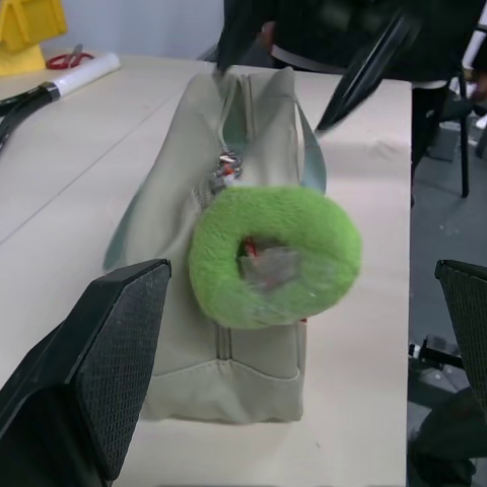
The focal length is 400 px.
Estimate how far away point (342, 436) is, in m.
0.240
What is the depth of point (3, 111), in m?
0.550
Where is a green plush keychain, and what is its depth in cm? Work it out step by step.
Position in the image: (296, 217)
Edge pixels: (189, 257), (360, 257)
Apparent size = 360 − 189 = 171 px
Actual size ≈ 6.5 cm
Distance = focal length × actual size / apparent size = 400 × 6.5 / 171 = 15.2 cm
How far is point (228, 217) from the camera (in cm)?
15.2
